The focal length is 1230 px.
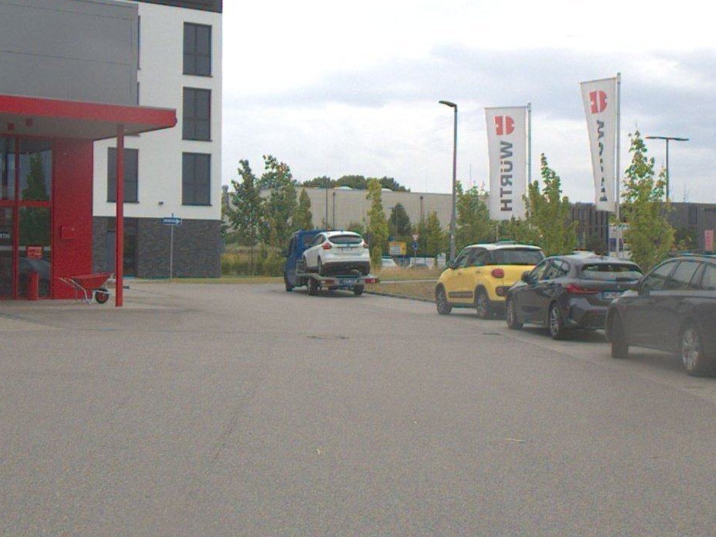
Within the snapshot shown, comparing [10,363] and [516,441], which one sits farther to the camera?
[10,363]

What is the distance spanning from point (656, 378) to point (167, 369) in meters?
5.94

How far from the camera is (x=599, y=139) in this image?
3852cm

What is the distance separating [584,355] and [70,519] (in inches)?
493

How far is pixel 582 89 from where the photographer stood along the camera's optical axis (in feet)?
127

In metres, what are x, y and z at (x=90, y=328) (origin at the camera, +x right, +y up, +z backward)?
(-4.63, -0.99, -21.22)

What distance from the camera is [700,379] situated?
1496 cm

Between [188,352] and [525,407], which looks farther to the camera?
[188,352]

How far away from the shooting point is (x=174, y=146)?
204ft

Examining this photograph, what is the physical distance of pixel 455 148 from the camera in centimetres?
3863

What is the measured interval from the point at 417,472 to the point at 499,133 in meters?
37.2

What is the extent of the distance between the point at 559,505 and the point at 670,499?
0.76 meters

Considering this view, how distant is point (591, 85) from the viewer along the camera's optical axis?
38445mm

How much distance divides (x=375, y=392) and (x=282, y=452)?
389 centimetres

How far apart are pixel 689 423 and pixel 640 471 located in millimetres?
2697

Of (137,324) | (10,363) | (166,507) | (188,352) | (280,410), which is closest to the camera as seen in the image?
(166,507)

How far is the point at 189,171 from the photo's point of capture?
63158mm

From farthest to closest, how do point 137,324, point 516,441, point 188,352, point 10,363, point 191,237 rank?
point 191,237 > point 137,324 > point 188,352 > point 10,363 > point 516,441

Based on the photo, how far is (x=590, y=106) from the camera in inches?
1522

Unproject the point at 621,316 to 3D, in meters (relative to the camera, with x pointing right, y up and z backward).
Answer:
(3.87, -0.67, -18.15)

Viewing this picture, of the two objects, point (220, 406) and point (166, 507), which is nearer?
point (166, 507)

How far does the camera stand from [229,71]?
214 feet

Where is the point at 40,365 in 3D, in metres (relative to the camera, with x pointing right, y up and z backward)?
(-3.93, -1.14, -15.18)
